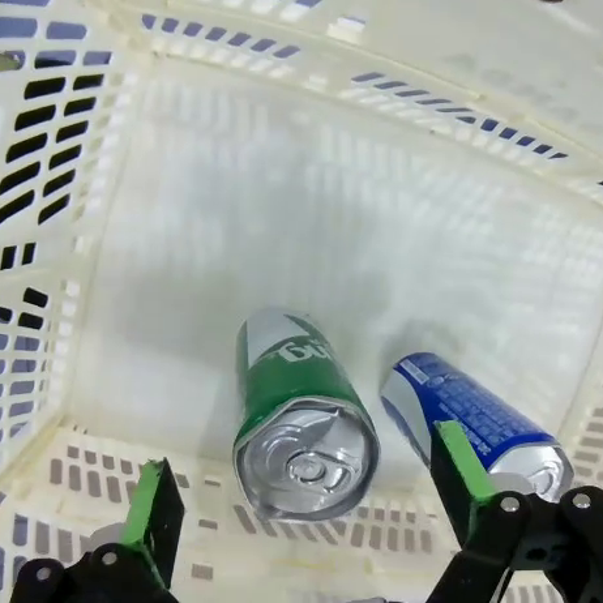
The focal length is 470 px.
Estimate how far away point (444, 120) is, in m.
0.226
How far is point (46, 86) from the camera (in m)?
0.143
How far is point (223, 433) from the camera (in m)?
0.288
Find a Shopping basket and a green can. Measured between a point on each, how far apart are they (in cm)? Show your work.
Shopping basket: at (264, 172), depth ≈ 25.6 cm
Green can: at (302, 414), depth ≈ 15.1 cm
Offset in the image plane ≈ 11.4 cm
Depth offset = 25.6 − 15.1 = 10.5 cm
Total distance = √(offset in the image plane² + depth offset²) = √(11.4² + 10.5²) = 15.5 cm
